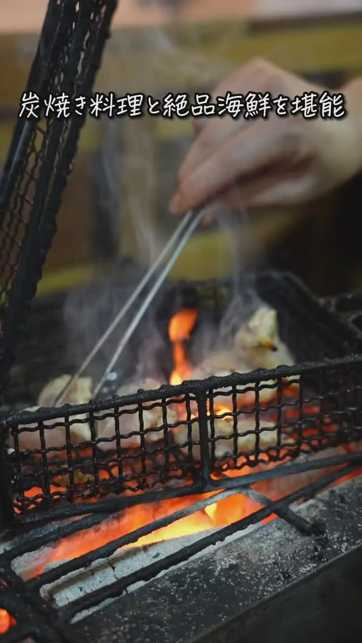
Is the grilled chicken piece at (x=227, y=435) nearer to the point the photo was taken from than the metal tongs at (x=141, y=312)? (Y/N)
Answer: Y.
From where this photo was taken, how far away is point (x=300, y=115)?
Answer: 650 mm.
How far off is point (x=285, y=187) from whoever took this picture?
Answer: 675 mm.
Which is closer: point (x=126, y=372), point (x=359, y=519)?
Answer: Point (x=359, y=519).
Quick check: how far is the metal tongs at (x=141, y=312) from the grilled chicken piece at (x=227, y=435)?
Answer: 125 mm.
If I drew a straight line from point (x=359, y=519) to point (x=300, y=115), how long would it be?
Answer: 282 mm.
